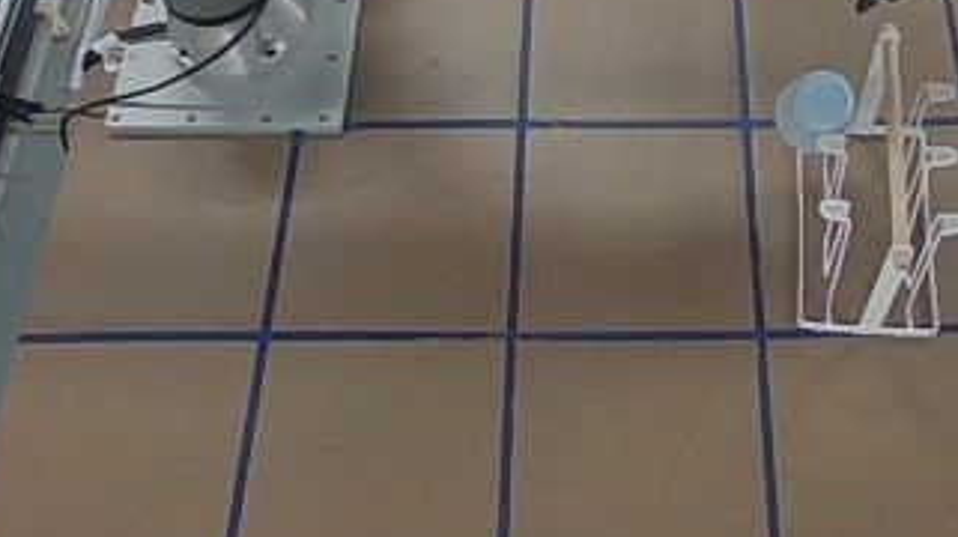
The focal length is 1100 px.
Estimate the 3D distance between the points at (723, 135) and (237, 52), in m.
0.520
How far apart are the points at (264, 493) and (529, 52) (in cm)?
53.1
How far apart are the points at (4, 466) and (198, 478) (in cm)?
17.8
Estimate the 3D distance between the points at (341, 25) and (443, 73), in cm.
12.8
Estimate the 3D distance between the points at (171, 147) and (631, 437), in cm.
57.6
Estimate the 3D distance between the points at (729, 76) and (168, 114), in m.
0.604
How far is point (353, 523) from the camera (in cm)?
97.7
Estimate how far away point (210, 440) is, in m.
1.012
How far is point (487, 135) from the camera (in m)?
1.173
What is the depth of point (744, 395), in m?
1.030
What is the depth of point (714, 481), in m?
0.994
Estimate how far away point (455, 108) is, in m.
1.191
